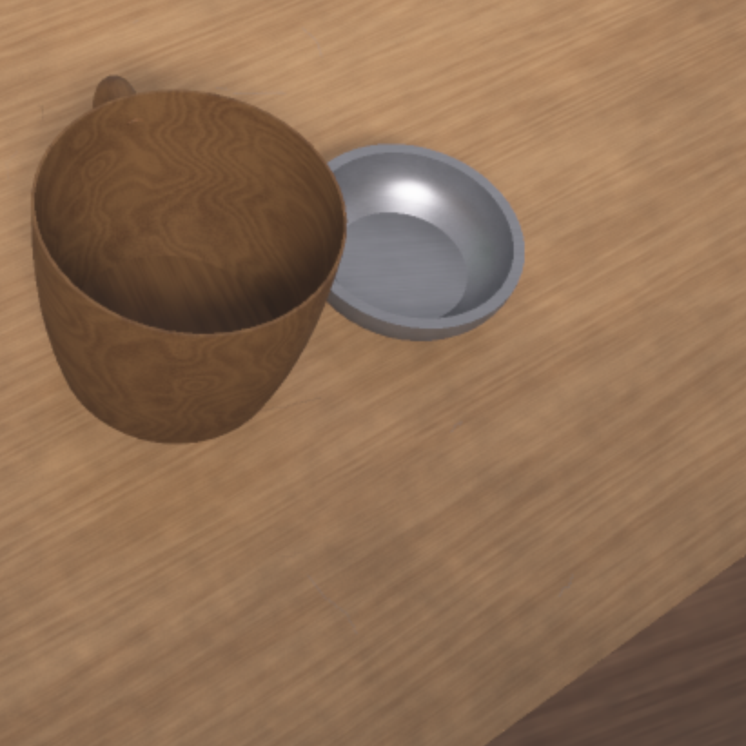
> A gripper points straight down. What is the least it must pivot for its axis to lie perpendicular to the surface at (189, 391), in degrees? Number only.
85
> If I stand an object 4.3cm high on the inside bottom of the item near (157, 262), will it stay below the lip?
Yes.
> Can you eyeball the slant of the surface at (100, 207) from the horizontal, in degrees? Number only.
82
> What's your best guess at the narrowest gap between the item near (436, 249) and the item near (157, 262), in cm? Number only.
0.8
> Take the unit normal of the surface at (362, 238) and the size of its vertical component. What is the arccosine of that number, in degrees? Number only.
0
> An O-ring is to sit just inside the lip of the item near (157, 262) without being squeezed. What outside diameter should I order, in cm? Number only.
9.6
